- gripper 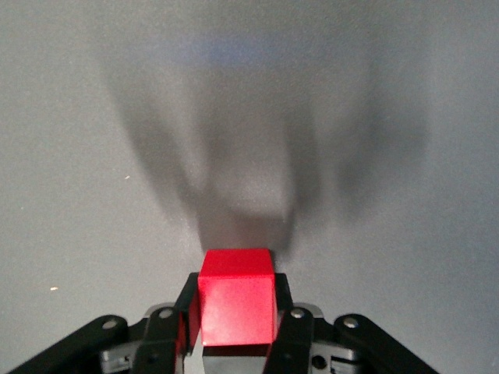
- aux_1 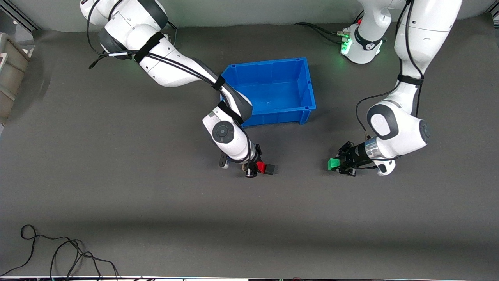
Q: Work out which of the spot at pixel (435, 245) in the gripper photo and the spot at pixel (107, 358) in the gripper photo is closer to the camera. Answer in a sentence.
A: Looking at the spot at pixel (435, 245) in the gripper photo and the spot at pixel (107, 358) in the gripper photo, what sits nearer the lens is the spot at pixel (107, 358) in the gripper photo.
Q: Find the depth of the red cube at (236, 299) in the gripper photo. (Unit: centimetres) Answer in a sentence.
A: The red cube at (236, 299) in the gripper photo lies at roughly 14.0 centimetres from the camera.
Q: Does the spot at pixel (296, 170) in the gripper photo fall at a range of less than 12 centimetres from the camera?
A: no
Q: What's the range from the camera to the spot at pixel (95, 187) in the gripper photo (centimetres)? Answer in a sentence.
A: From the lens, the spot at pixel (95, 187) in the gripper photo is about 15.0 centimetres away.
